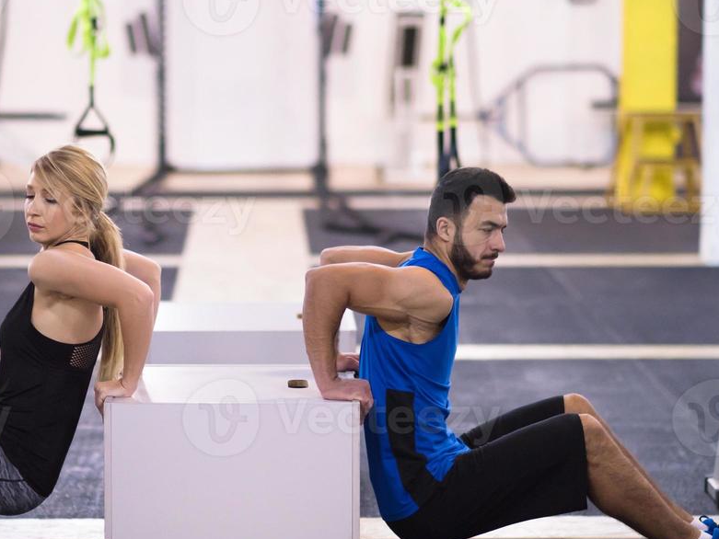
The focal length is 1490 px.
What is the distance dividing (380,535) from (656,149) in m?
7.74

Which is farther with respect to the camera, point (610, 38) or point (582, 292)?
point (610, 38)

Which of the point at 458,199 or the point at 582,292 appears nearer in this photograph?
the point at 458,199

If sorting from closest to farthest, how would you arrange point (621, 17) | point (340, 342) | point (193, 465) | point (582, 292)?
point (193, 465) < point (340, 342) < point (582, 292) < point (621, 17)

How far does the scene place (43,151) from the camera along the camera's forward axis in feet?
45.2

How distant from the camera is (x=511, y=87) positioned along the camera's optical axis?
1412cm

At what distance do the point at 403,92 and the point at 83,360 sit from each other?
10522 millimetres

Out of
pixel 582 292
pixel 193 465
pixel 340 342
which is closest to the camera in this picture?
pixel 193 465

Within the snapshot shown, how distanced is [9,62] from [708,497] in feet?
34.8

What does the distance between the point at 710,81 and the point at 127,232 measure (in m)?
3.89

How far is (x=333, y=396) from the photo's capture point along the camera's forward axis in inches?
130

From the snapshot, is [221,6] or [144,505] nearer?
[144,505]

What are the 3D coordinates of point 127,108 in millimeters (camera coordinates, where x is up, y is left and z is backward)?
(1516, 2176, -13909)

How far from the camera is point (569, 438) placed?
338cm

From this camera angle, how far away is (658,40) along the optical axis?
11.3m

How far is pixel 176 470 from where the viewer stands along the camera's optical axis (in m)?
3.28

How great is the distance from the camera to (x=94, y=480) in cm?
459

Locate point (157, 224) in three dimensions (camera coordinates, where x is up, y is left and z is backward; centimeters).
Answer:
(31, 142, -1045)

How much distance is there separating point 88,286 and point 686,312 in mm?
4635

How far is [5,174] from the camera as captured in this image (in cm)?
1350

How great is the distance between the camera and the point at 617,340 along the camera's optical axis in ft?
22.0

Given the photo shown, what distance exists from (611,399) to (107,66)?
30.1 ft

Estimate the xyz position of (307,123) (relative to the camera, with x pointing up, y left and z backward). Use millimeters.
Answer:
(1378, 496, -14083)
